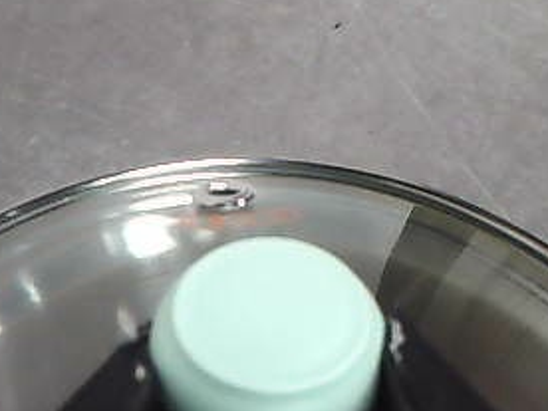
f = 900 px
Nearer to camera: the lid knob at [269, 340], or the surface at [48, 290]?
lid knob at [269, 340]
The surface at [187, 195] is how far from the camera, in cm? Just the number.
17.7
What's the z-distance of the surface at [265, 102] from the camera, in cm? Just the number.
44.0
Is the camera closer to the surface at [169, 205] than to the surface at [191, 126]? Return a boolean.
True
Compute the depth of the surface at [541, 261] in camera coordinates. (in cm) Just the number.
17.0
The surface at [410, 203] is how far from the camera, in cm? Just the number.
17.9
